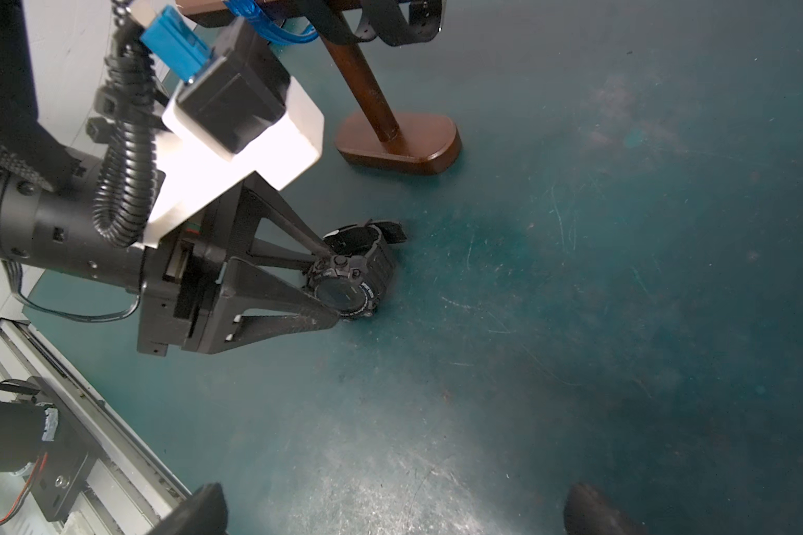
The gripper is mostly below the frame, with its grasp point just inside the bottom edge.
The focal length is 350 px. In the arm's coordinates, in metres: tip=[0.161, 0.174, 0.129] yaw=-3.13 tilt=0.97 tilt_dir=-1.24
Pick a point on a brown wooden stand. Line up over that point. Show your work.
Brown wooden stand: pixel (384, 140)
Going straight down, the gripper lands at: (481, 492)
Offset right in the picture: about -0.053 m
Offset up in the picture: about 0.253 m
Picture right, in the arm's axes = (cos(yaw), sin(yaw)) = (cos(-3.13), sin(-3.13)) = (-1.000, -0.012)
Picture up, in the arm's axes = (-sin(yaw), cos(yaw)) = (0.012, -1.000)
Move = offset right * picture right + offset up * picture up = -0.053 * (-1.000, -0.012) + 0.253 * (0.012, -1.000) = (0.056, -0.252) m
Target = tip + move = (0.161, 0.174) + (0.056, -0.252) = (0.217, -0.078) m
Length of the move = sqrt(0.056^2 + (-0.252)^2) = 0.258 m
Already lined up (within 0.02 m)? 0.258 >= 0.02, so no
